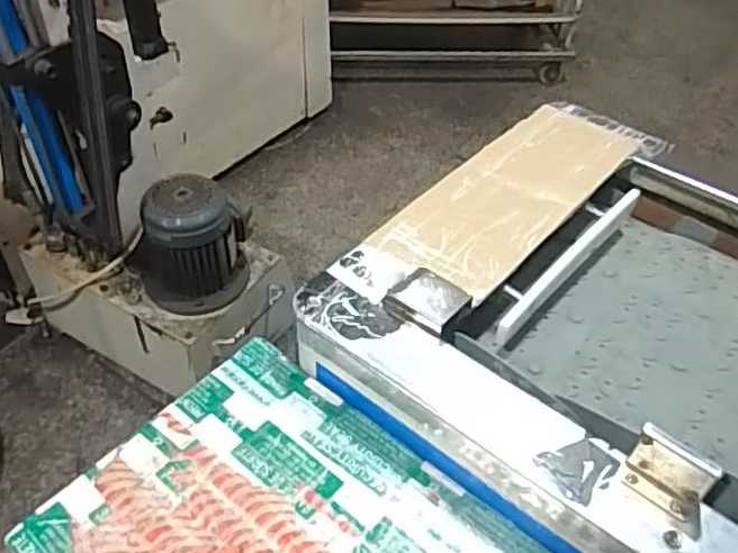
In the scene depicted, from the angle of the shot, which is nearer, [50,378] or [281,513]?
[281,513]

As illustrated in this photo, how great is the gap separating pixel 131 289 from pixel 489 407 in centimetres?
100.0

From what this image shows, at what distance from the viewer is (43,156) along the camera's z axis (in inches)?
49.97

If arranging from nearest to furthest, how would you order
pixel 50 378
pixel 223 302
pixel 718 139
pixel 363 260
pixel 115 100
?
1. pixel 363 260
2. pixel 115 100
3. pixel 223 302
4. pixel 50 378
5. pixel 718 139

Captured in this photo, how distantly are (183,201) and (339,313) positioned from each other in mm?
686

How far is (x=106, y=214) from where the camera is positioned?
1.28m

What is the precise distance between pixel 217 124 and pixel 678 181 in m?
1.38

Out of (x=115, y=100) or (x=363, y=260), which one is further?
(x=115, y=100)

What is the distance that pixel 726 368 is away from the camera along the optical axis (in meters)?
0.76

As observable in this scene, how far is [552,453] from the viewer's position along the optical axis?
0.62 metres

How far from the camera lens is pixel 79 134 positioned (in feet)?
4.01

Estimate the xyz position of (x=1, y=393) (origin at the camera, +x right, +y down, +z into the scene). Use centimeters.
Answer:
(-83.4, 26.7, 157.1)

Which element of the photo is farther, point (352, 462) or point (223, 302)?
point (223, 302)

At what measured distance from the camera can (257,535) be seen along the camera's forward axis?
640 millimetres

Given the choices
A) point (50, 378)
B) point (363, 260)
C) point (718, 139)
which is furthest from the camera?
point (718, 139)

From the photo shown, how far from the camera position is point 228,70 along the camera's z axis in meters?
1.92

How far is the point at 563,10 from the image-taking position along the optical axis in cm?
253.4

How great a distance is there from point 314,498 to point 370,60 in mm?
2060

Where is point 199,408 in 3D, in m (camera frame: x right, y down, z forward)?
(-0.180, 0.140, 0.736)

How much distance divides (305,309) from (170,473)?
212mm

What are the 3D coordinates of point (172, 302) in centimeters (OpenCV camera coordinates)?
(-40.4, 5.4, 142.7)

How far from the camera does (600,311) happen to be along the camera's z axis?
0.83 meters

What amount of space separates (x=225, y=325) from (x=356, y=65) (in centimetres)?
143.4
